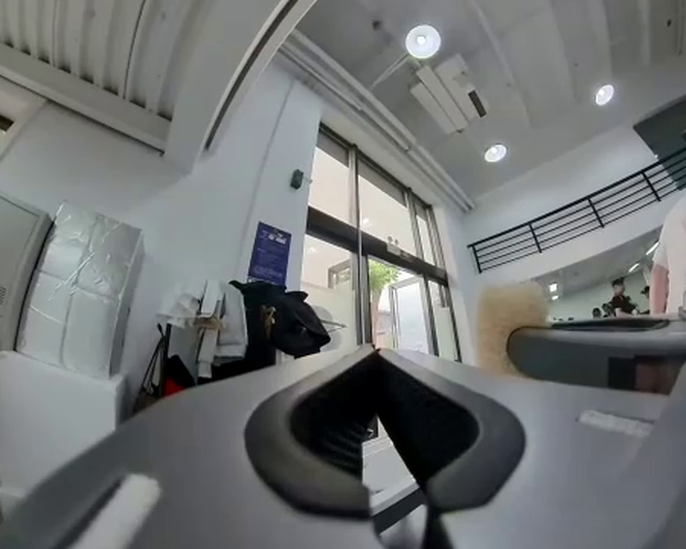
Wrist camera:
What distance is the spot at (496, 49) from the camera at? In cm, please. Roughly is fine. 256
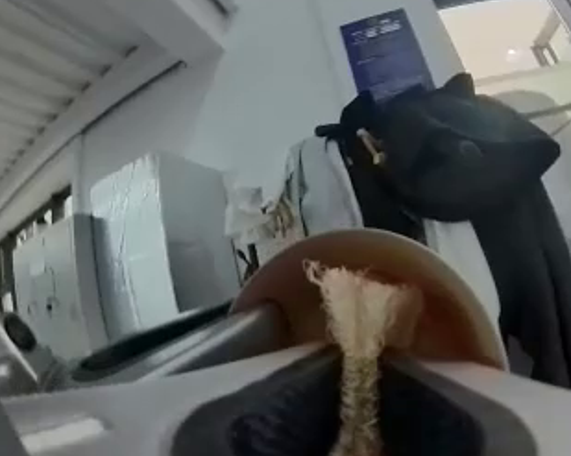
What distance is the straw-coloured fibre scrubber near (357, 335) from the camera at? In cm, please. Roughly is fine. 10
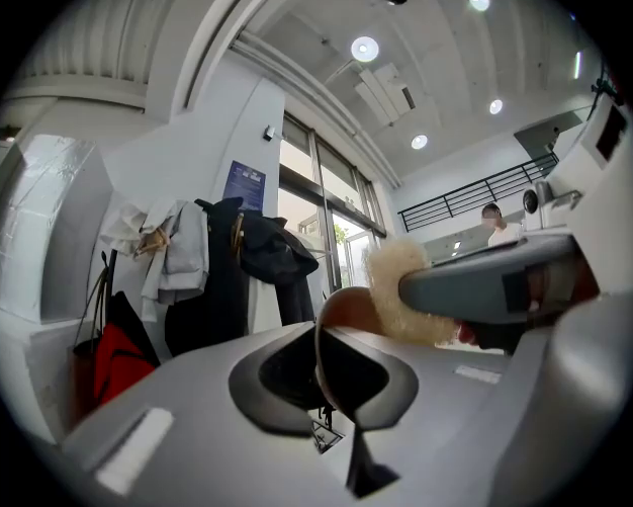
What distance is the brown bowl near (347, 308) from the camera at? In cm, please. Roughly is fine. 13
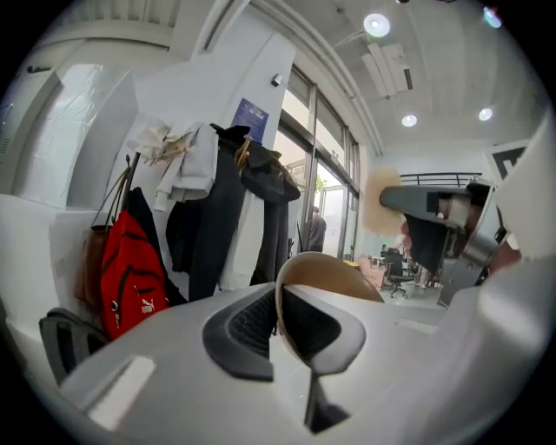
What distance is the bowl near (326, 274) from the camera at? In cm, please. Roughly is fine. 13
